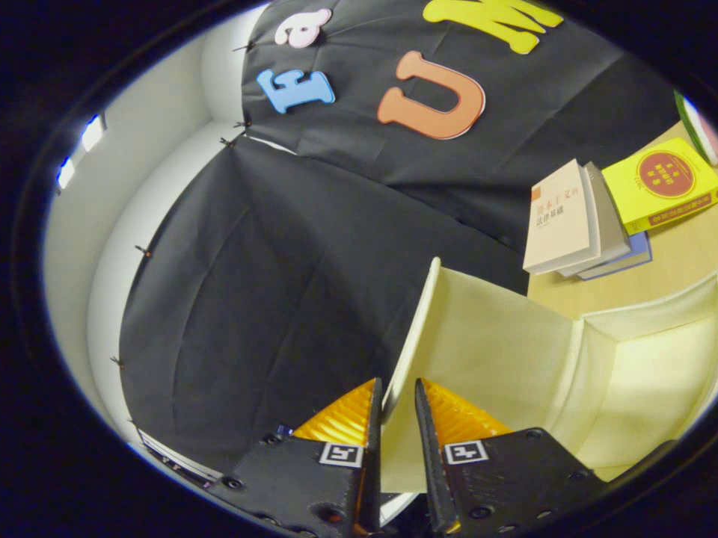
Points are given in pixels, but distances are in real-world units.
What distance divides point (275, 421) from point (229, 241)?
865mm

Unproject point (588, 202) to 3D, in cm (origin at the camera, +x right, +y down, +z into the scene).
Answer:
(42.2, -15.2, 27.8)

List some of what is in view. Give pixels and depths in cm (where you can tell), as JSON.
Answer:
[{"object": "cream plastic storage box", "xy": [654, 374]}, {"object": "pale wooden bench", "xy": [689, 253]}, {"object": "cream plastic lid panel", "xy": [486, 352]}, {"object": "beige paperback", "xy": [560, 217], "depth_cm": 35.5}]

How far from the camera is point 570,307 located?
37.5cm

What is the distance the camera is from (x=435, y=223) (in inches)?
35.40

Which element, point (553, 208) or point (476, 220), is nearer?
point (553, 208)

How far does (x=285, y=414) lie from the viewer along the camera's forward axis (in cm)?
74.7

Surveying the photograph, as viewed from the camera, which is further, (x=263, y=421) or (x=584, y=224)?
(x=263, y=421)

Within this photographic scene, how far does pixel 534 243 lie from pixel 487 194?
41.2 cm

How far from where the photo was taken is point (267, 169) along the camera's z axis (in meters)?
0.995

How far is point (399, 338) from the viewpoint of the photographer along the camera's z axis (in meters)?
0.850

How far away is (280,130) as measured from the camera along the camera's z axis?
38.85 inches

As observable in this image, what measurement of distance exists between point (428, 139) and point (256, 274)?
0.853m

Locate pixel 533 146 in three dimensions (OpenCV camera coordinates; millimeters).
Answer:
(490, -430, 479)

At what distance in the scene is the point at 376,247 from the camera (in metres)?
0.913

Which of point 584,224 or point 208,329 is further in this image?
point 208,329

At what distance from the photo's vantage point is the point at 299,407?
766 mm

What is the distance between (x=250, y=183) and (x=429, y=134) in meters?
0.825
